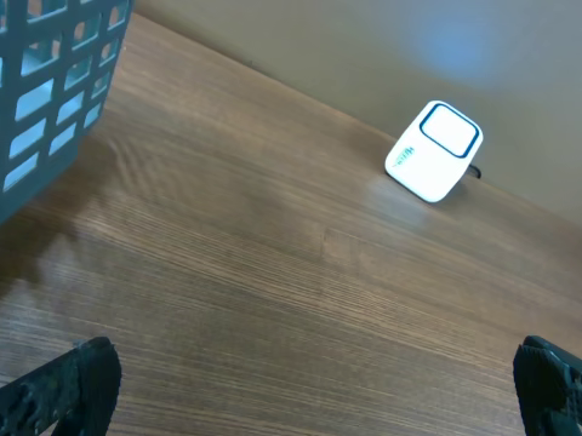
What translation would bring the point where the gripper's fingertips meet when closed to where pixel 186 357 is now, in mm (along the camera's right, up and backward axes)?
(-66, -46, -135)

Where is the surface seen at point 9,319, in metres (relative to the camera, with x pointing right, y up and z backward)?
(-0.142, -0.051, -0.209)

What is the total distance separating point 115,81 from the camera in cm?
40.0

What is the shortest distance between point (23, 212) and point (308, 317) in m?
0.20

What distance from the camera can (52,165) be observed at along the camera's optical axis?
0.824 feet

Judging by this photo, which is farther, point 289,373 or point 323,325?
point 323,325

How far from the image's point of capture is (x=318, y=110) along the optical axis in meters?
0.56

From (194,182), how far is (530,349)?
0.30m

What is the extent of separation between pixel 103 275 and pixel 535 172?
654 mm

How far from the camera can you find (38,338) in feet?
0.68

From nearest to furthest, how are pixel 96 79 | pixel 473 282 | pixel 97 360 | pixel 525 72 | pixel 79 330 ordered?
1. pixel 97 360
2. pixel 79 330
3. pixel 96 79
4. pixel 473 282
5. pixel 525 72

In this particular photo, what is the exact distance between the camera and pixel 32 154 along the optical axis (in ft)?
0.70

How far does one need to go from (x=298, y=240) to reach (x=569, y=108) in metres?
0.49

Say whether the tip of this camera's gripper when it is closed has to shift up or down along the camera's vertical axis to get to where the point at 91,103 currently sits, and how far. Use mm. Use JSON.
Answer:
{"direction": "up", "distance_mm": 106}

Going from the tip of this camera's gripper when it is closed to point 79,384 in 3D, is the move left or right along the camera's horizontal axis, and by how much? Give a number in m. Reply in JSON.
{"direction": "left", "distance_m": 0.050}

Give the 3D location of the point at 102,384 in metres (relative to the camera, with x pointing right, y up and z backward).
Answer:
(-0.042, -0.038, -0.091)

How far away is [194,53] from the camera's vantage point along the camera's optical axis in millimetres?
523

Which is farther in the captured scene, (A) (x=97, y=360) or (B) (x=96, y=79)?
(B) (x=96, y=79)

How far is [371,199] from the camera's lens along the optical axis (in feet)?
1.46

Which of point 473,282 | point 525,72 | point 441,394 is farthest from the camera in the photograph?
point 525,72

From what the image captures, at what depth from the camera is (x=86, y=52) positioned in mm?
208

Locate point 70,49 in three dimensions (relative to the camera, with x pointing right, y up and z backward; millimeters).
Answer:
(-103, 79, -191)

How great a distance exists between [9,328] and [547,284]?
21.41 inches

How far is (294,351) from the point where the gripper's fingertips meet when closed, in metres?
0.17

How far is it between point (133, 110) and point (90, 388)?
339 mm

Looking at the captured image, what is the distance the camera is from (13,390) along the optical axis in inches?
2.78

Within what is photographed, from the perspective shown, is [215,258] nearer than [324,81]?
Yes
